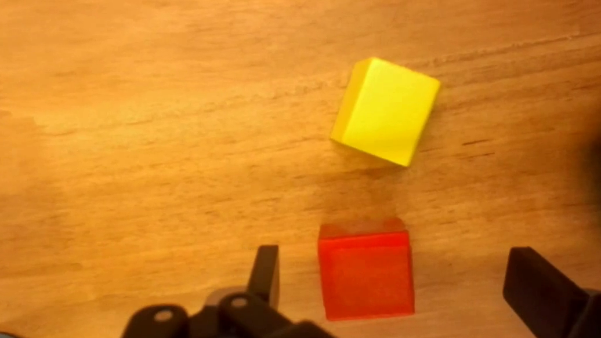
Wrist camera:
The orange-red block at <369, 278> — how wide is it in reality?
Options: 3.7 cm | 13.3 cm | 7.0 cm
3.7 cm
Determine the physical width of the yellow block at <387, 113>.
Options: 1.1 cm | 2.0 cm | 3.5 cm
3.5 cm
